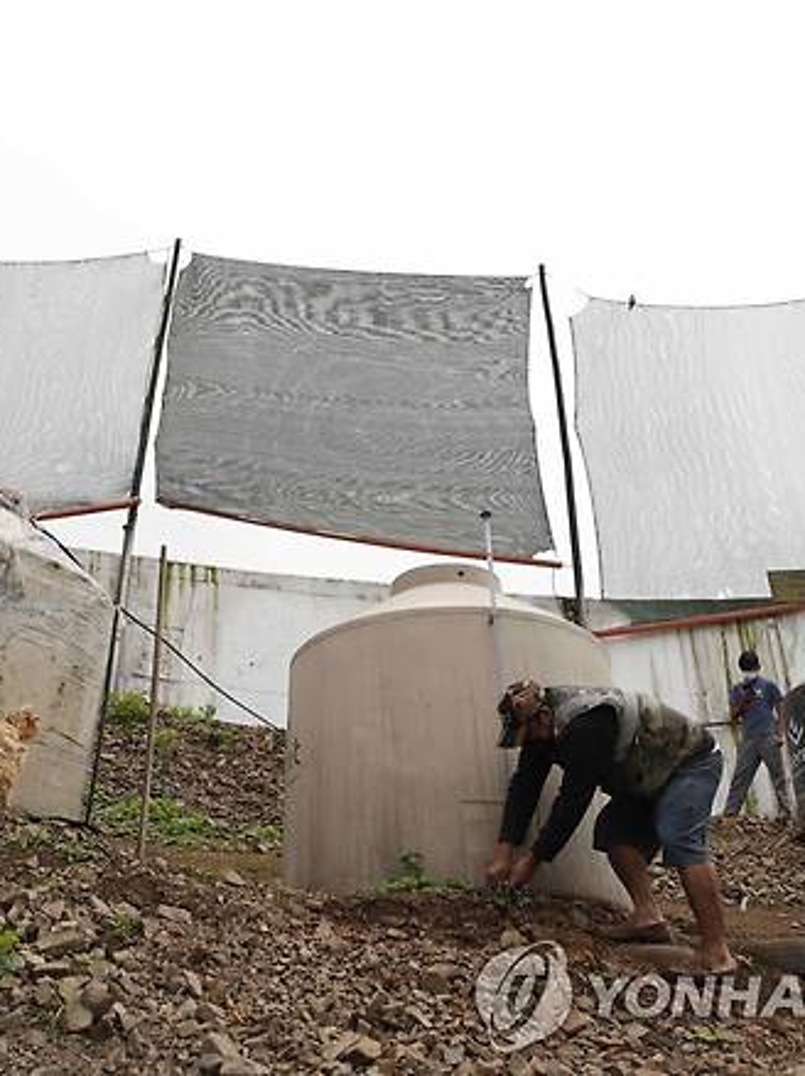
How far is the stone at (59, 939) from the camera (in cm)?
422.7
